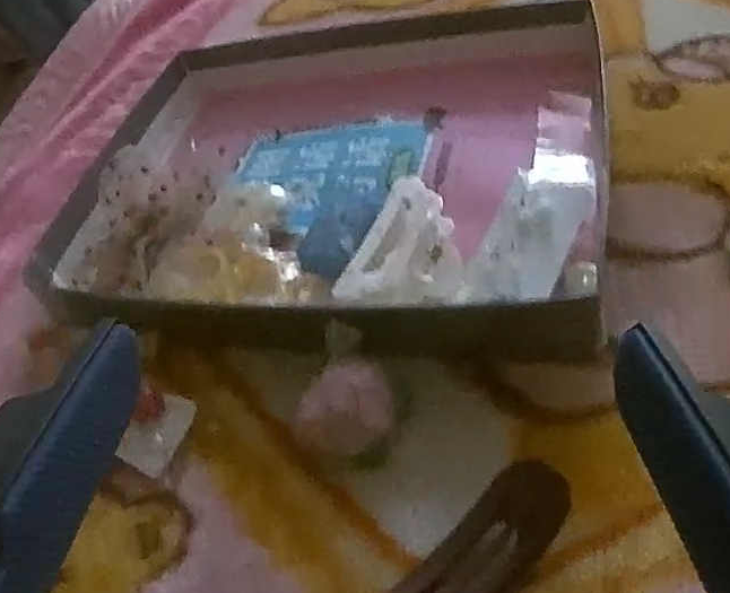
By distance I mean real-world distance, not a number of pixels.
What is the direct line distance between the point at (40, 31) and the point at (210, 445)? Approx. 46.6 cm.
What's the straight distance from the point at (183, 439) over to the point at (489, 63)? Approx. 29.0 cm.
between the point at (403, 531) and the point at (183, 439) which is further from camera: The point at (183, 439).
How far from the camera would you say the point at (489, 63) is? Approx. 41.7 cm.
